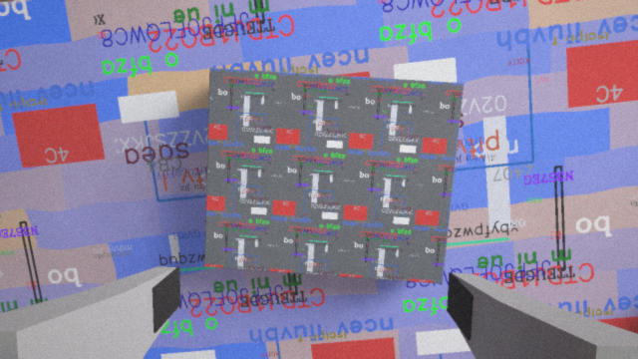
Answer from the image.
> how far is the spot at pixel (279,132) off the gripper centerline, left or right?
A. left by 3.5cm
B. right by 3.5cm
A
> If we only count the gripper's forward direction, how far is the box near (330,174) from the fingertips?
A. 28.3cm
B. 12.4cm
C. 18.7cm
C
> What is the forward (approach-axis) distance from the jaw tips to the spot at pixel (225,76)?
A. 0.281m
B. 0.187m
B
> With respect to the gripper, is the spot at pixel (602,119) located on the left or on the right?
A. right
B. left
A
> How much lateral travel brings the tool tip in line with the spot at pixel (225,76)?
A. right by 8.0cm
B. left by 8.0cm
B
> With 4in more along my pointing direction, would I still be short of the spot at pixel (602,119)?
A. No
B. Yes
B
